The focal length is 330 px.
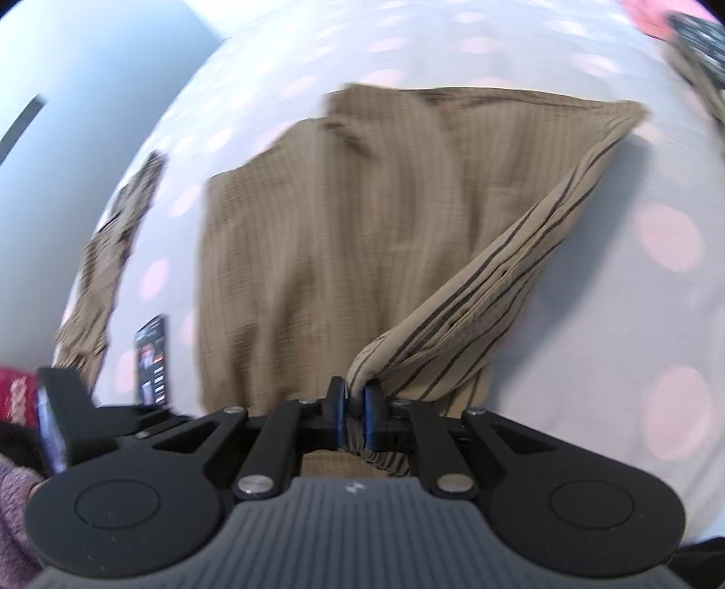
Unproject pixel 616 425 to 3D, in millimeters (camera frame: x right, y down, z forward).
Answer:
(171, 78, 166)

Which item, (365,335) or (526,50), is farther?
(526,50)

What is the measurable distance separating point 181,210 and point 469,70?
494mm

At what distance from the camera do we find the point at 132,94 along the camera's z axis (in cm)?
140.5

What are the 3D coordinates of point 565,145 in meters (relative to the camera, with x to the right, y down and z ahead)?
(0.165, -0.128, 0.211)

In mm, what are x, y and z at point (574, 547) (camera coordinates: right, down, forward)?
(35, 38, 35)

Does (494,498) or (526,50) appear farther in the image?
(526,50)

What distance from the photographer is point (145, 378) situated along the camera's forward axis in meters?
0.378

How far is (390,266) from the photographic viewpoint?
0.261 meters

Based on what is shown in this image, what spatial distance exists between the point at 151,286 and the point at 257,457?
494 mm

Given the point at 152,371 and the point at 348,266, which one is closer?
the point at 348,266

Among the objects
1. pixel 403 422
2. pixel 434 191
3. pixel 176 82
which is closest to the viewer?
pixel 403 422

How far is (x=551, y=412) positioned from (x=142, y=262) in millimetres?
605

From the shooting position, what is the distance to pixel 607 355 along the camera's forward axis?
18.6 cm

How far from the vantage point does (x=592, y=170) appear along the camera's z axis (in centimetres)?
16.7

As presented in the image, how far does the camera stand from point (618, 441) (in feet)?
0.528

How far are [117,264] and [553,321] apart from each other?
676 mm

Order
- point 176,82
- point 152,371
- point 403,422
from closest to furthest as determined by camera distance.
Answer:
point 403,422
point 152,371
point 176,82

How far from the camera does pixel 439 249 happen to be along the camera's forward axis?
0.242 meters

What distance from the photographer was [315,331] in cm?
27.0

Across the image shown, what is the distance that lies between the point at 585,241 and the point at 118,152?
208.7 cm

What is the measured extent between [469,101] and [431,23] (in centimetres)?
38.3

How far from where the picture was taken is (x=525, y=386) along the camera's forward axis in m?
0.206
